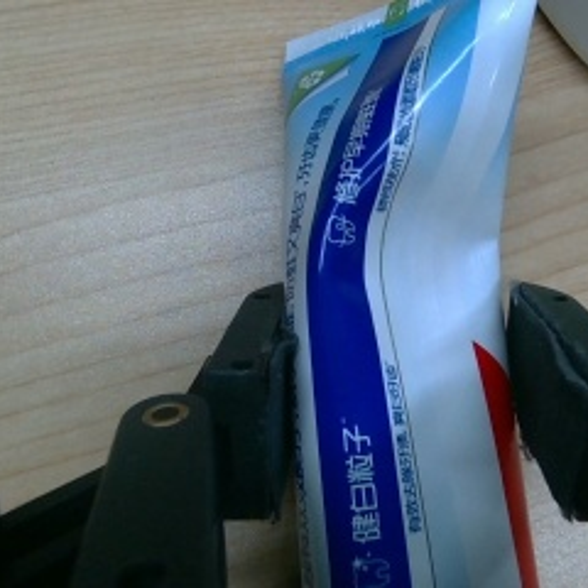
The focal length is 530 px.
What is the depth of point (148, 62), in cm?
12.3
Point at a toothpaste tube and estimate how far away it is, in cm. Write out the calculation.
Location: (400, 79)
Edge pixels: (288, 294), (499, 293)
Span in the image = sqrt((499 - 288)**2 + (294 - 293)**2) = 211 px
Actual span ~ 3.2 cm
Depth = focal length * actual span / span in the image = 530 * 3.2 / 211 = 8.0 cm
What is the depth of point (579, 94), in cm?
13.1
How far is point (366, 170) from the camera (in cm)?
8.4
